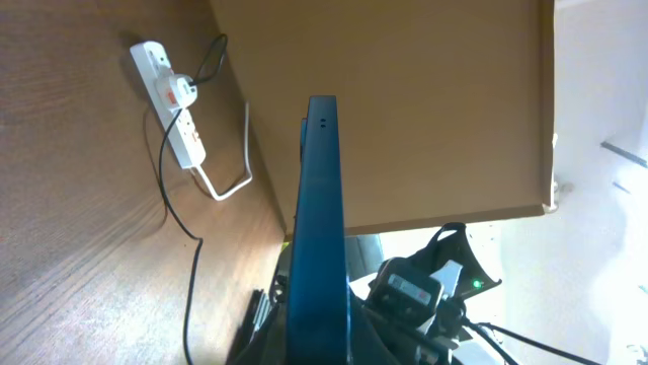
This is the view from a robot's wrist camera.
What's the depth to point <454, 180>? No need to be exact. Write numbers in words.
nine hundred thirty-two millimetres

In three-dimensional space, how far apart are point <28, 62> and point <585, 101>? No need to be exact. Write numbers in words.
two thousand nine hundred fifty-nine millimetres

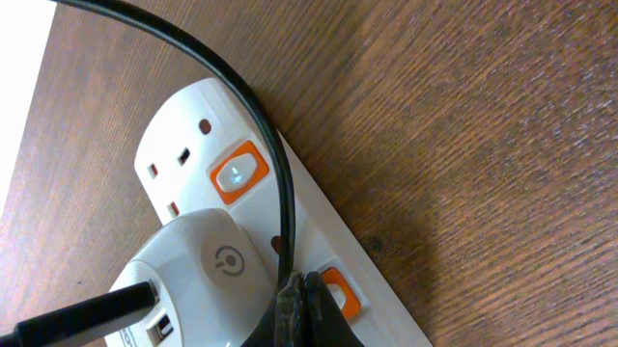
What's the depth to the socket at <208, 145>? No need to be exact. Write numbers in words.
one hundred twenty-one millimetres

In three-dimensional space, how far apart are the socket at <208, 145> and point <590, 241>? No need to be exact. Write numbers in words.
one hundred twenty-three millimetres

